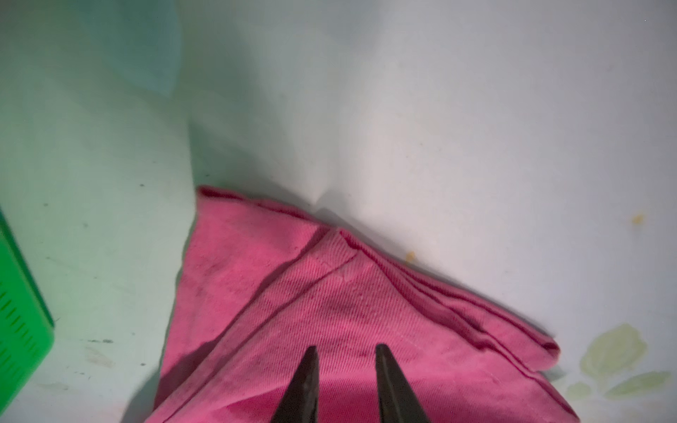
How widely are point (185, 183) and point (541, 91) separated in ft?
0.464

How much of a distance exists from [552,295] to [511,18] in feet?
0.406

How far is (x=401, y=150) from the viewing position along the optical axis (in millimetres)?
92

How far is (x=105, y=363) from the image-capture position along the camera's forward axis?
0.675ft

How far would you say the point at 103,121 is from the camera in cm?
9.5

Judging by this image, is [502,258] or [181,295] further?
[181,295]

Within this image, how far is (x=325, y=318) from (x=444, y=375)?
0.297 ft

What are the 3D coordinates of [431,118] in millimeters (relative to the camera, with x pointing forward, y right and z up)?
(85, 33, 33)

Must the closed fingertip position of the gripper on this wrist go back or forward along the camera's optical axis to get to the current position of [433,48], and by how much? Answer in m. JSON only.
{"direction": "back", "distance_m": 0.020}

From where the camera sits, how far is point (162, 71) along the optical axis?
84 millimetres

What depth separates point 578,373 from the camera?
0.519ft

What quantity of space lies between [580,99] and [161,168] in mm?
161

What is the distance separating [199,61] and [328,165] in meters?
0.056

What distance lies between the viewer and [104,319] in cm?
17.0

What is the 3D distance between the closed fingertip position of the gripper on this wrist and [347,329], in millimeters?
35

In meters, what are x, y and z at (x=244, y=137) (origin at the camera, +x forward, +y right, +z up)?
(0.094, -0.038, 0.029)

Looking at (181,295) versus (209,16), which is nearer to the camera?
(209,16)

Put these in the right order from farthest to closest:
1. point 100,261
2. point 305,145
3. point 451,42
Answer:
point 100,261 > point 305,145 > point 451,42

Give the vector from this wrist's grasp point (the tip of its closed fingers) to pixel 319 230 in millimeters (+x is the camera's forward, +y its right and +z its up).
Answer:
(16, -10, 44)

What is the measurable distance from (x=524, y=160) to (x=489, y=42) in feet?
0.139

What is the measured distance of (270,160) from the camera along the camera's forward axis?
0.098 metres

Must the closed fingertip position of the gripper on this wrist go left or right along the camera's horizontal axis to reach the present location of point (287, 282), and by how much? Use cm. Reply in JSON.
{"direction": "left", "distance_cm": 2.8}

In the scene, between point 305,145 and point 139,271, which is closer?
point 305,145

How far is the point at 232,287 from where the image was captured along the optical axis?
5.39 inches

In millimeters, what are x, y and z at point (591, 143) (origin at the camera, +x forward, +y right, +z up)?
(85, 91, 24)

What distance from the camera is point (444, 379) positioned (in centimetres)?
15.6

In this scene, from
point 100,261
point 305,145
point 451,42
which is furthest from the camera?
point 100,261
